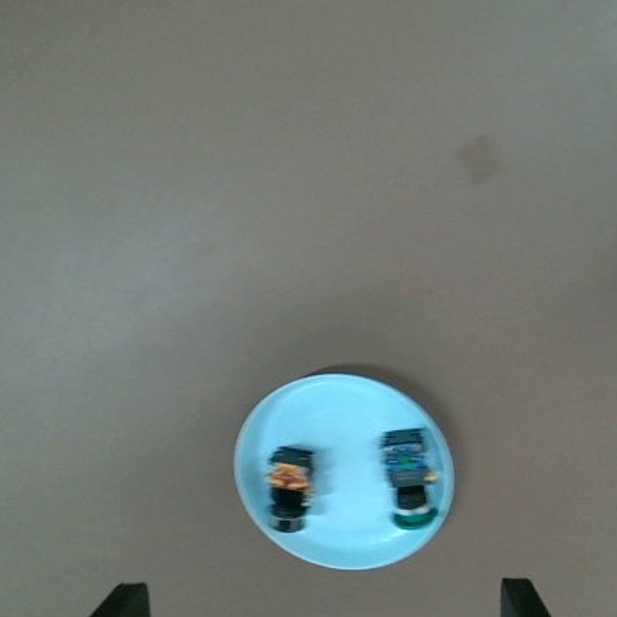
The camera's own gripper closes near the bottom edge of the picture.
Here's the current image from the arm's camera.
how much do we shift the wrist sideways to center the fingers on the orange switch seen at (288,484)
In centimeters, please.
Left: 5.5 centimeters
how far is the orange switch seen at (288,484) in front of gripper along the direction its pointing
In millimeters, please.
329 millimeters
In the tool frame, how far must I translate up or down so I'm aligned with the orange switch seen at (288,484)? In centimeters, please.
Down: 6.5 centimeters
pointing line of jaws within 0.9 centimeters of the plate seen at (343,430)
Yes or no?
No
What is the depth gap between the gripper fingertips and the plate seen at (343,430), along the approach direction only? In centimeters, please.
34.2 centimeters
